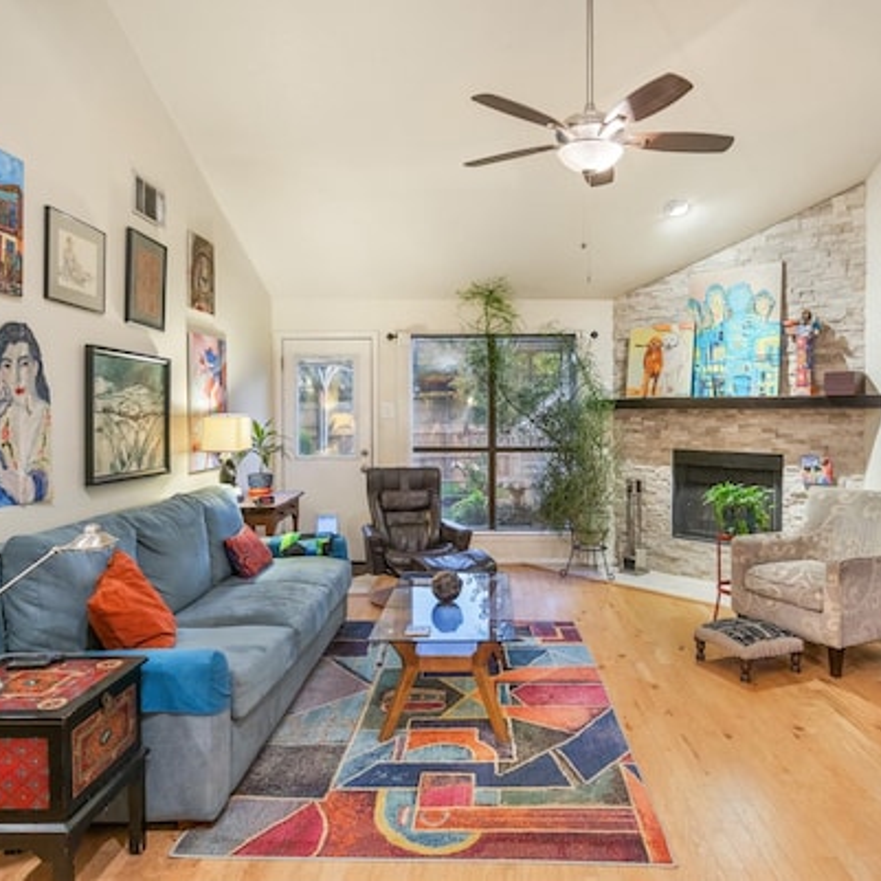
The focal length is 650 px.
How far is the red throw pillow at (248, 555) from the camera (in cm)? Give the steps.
Opposite edges: (232, 535), (261, 574)
True span ≈ 27.6 cm
Span in pixels = √((261 − 232)² + (574 − 535)²) = 49 px
Distance from the camera = focal length × true span ÷ span in pixels = 650 × 27.6 ÷ 49 = 366.1 cm
